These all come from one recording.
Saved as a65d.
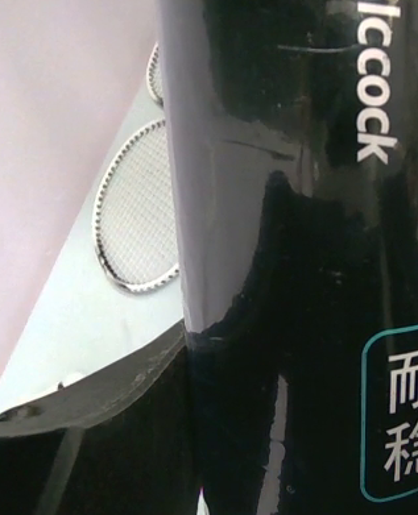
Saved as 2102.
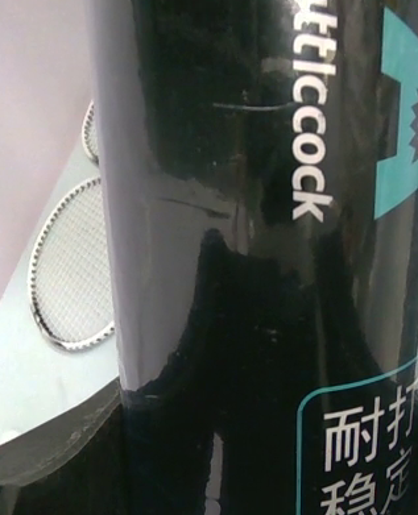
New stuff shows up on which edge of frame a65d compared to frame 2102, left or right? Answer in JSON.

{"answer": "left"}

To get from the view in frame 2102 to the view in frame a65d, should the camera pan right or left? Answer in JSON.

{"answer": "left"}

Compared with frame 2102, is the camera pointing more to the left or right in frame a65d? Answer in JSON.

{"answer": "left"}

